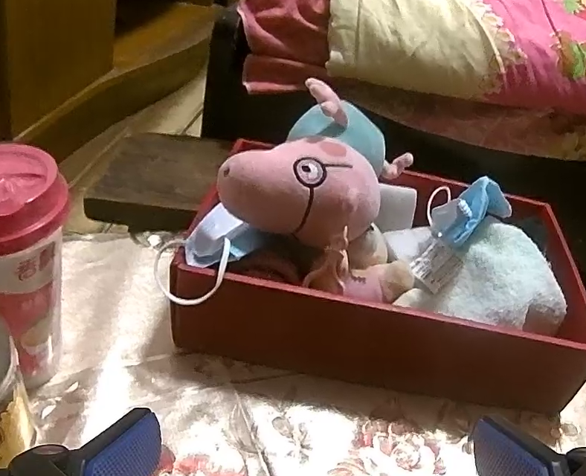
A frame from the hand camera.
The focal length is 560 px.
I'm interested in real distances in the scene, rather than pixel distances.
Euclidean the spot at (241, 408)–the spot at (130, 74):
37 inches
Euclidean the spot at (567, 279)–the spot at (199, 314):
11 inches
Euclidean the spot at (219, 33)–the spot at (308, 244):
13 inches
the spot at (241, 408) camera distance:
13 inches
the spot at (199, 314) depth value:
13 inches
